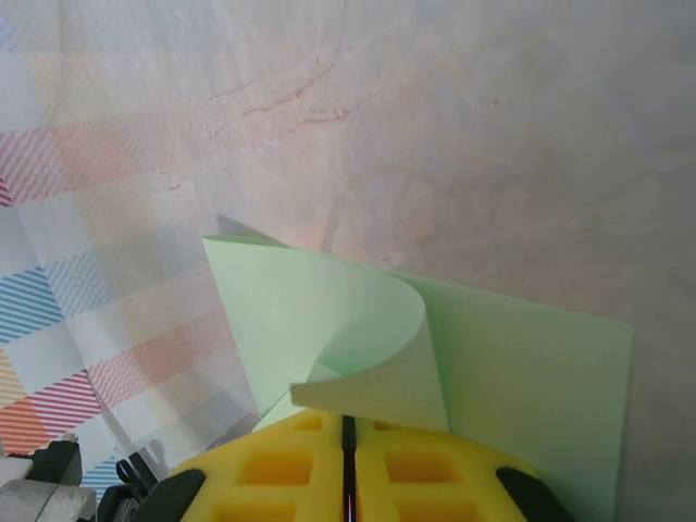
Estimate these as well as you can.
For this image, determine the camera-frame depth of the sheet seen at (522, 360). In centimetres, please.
5.7 centimetres
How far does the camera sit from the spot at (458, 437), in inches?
2.8 inches
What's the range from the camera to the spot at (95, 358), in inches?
18.2 inches
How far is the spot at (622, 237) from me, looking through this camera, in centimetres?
4.3 centimetres
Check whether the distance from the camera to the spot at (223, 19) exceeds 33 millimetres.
yes
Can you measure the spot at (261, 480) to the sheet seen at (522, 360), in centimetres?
4.6 centimetres
